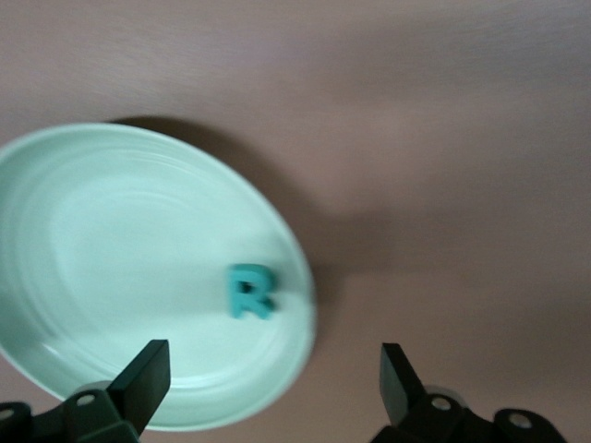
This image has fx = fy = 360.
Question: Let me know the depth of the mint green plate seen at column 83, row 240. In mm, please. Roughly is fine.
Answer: 212 millimeters

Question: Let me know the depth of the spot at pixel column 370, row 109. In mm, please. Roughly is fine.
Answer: 177 millimeters

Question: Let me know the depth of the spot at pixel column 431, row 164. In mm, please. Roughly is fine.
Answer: 185 millimeters

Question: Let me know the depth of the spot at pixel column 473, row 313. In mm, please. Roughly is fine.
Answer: 219 millimeters

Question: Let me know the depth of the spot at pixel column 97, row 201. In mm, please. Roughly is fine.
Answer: 202 millimeters

